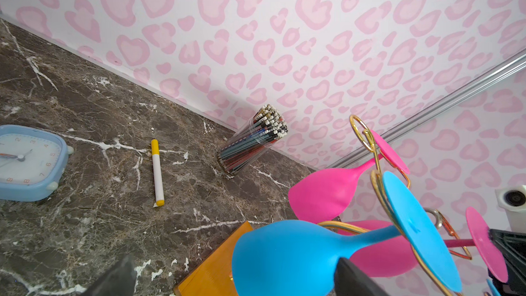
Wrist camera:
Q: Would shoving the blue alarm clock leftward bring it closer to the middle of the picture?
1) yes
2) no
A: 2)
Q: Is nudging the blue alarm clock to the left in the camera frame the way to close the gap between it and the gripper?
1) yes
2) no
A: 2)
